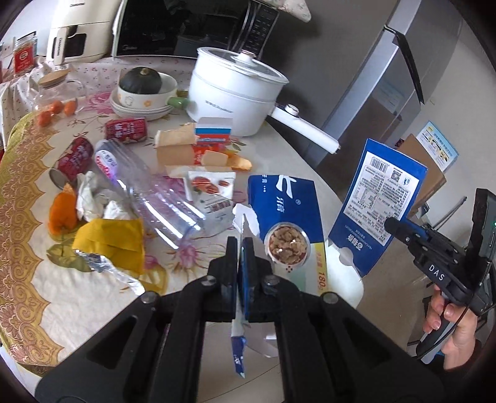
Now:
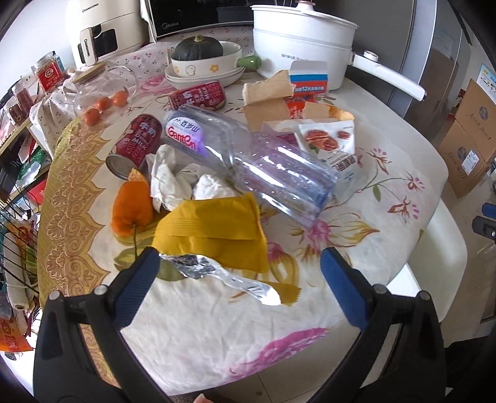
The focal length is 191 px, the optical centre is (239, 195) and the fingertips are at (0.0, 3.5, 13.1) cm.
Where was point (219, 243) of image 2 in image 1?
[113, 250]
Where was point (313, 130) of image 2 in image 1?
[199, 177]
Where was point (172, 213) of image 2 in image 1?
[88, 224]
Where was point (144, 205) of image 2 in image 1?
[71, 214]
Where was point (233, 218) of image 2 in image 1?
[124, 235]
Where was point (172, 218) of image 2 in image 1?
[87, 227]
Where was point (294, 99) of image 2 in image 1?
[200, 145]
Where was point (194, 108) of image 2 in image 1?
[117, 144]
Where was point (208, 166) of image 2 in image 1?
[118, 193]
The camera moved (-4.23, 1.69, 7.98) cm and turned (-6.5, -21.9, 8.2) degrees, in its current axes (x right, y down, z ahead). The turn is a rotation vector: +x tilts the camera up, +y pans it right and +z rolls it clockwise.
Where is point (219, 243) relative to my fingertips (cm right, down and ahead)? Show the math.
Same point in image 1: (113, 250)
Lens distortion: too large to triangulate
Estimated depth ≈ 14.3 cm
Right of the camera = (x - centre x) · depth / focal length = (219 - 239) · 14.3 / 191 = -1.5 cm
Down from the camera = (y - centre y) · depth / focal length = (243 - 195) · 14.3 / 191 = 3.6 cm
From the fingertips = (right, down, depth) - fingertips = (-1.5, 3.6, 14.3) - (0.0, 3.5, 13.1) = (-1.5, 0.1, 1.2) cm
Would the fingertips close on that exact spot? maybe
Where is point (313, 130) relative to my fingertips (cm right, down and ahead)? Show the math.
Same point in image 1: (199, 177)
Lens distortion: too large to triangulate
Estimated depth ≈ 19.7 cm
Right of the camera ≈ 8.3 cm
Down from the camera ≈ -7.3 cm
From the fingertips = (right, down, depth) - fingertips = (8.3, -7.3, 19.7) - (0.0, 3.5, 13.1) = (8.3, -10.8, 6.6) cm
Would the fingertips close on that exact spot? no
